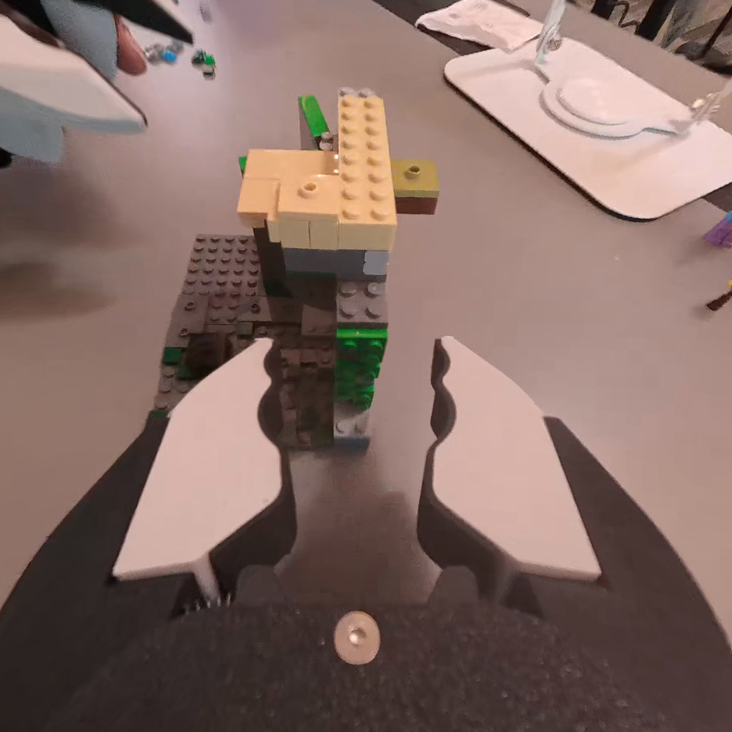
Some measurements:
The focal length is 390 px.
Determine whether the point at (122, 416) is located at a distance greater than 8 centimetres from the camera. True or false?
True
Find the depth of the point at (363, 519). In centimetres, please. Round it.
The point at (363, 519) appears at a camera distance of 16 centimetres.
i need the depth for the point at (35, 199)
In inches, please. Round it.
In camera coordinates, the point at (35, 199) has a depth of 9 inches.
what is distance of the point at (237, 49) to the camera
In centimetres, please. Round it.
The distance from the camera to the point at (237, 49) is 33 centimetres.
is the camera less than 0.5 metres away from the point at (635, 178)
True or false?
True
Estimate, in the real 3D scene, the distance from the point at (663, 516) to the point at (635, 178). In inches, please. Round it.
Taking depth into account, the point at (663, 516) and the point at (635, 178) are 9 inches apart.
